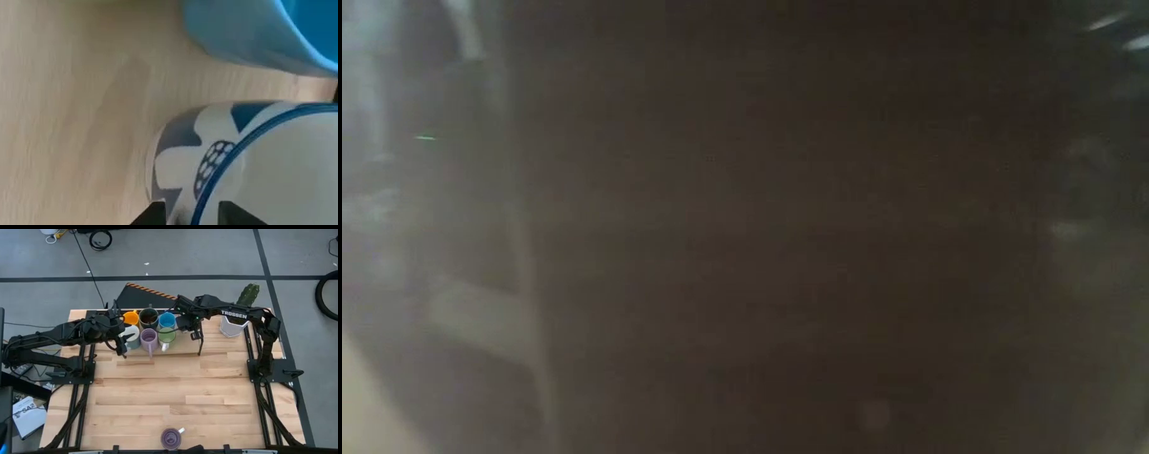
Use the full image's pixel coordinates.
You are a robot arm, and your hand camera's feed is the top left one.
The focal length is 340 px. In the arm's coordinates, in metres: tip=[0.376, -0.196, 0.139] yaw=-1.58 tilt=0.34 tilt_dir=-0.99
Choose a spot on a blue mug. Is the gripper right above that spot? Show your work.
Blue mug: pixel (334, 13)
Spot straight below the gripper: (195, 213)
Error right in the image ≈ 0.085 m
Error up in the image ≈ 0.076 m
Image right, in the arm's axes = (cos(yaw), sin(yaw)) = (cos(-1.58), sin(-1.58)) = (-0.009, -1.000)
Image up, in the arm's axes = (-sin(yaw), cos(yaw)) = (1.000, -0.009)
Move = error right * image right + error up * image up = 0.085 * (-0.009, -1.000) + 0.076 * (1.000, -0.009) = (0.075, -0.086) m
Target = tip + move = (0.376, -0.196) + (0.075, -0.086) = (0.451, -0.282) m
Distance to move = sqrt(0.075^2 + (-0.086)^2) = 0.114 m
Lined up (within 0.02 m)? 0.114 >= 0.02, so no
